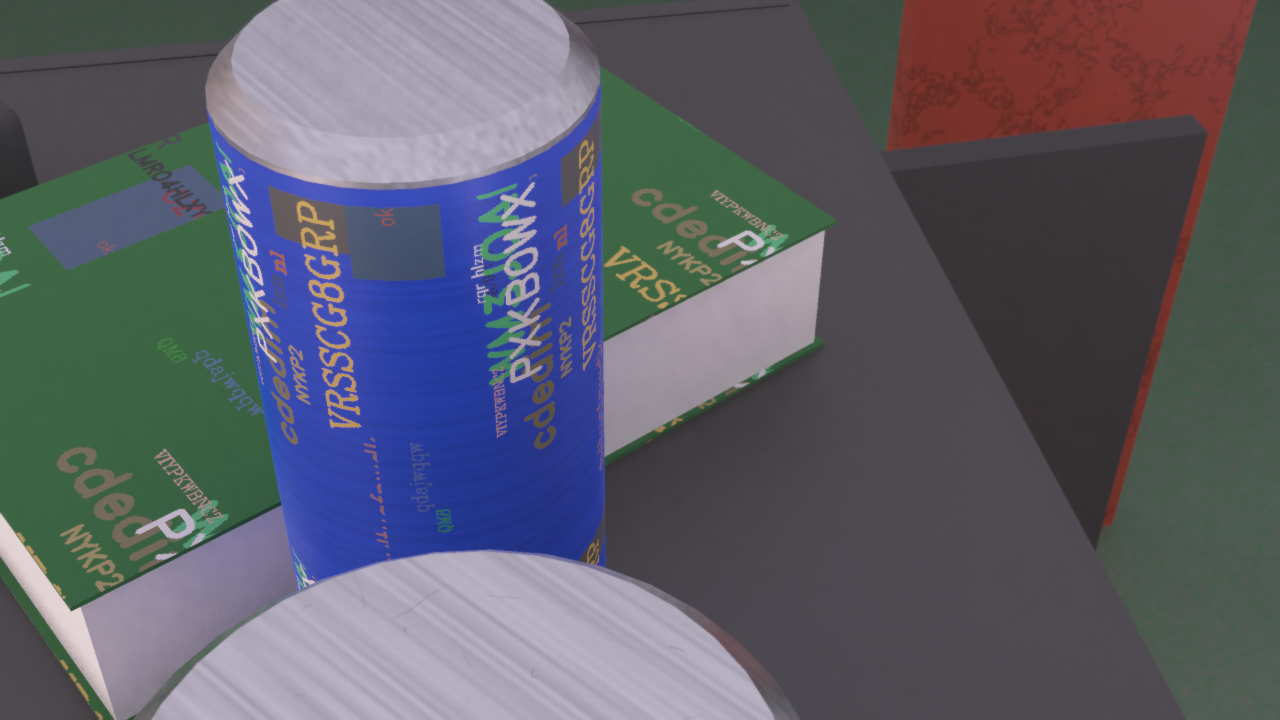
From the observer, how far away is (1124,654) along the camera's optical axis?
0.32 meters

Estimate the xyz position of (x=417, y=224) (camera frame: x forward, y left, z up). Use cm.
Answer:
(20.8, 2.8, 1.7)

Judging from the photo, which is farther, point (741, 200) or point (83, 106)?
point (83, 106)

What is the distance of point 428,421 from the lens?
23.0 cm

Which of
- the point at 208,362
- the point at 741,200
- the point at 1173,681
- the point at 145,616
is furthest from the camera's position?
the point at 1173,681

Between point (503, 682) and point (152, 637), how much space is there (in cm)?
14.4

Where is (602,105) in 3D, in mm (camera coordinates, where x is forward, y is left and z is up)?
(396, 9, 61)

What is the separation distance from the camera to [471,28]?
0.23m

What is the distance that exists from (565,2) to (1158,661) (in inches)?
74.35

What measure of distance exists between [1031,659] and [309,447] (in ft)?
0.49

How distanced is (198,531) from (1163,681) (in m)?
0.18

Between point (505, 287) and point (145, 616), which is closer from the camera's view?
point (505, 287)

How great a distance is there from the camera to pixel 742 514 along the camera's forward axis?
0.34 meters

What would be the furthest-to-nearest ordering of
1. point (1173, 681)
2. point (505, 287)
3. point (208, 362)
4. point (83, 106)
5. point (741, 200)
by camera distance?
point (1173, 681)
point (83, 106)
point (741, 200)
point (208, 362)
point (505, 287)

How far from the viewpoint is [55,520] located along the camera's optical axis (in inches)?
11.44

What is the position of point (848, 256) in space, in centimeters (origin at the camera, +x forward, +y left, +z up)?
(41.0, -5.2, 2.6)

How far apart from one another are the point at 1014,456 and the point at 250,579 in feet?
0.53

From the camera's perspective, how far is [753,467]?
1.158ft

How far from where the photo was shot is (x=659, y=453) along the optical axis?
0.36 metres

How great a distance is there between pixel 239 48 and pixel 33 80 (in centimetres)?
28.0

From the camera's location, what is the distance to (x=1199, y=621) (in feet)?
7.00

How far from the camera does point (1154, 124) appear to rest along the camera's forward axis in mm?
949
